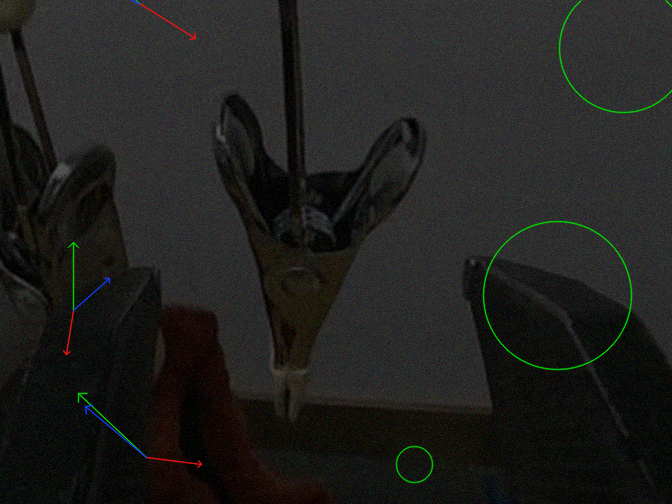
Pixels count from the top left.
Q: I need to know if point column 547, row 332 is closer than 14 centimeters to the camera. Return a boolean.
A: True
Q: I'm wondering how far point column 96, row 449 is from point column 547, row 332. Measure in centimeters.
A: ~4.4 centimeters.
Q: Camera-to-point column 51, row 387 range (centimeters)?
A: ~7.3 centimeters.
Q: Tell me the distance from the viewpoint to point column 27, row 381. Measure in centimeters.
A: ~7.4 centimeters.
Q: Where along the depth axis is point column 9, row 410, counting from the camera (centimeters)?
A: ~7.3 centimeters.
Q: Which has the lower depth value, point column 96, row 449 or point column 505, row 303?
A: Point column 96, row 449.
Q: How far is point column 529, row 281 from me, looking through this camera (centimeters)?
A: ~9.5 centimeters.
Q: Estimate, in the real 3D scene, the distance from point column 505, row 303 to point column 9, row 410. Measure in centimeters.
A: ~5.3 centimeters.
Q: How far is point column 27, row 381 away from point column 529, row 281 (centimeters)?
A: ~5.3 centimeters.
